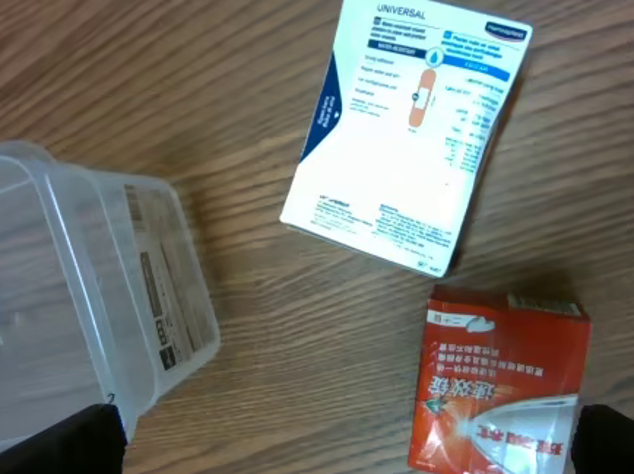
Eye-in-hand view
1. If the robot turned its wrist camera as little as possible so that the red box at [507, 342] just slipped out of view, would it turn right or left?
left
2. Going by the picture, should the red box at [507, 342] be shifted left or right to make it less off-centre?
left
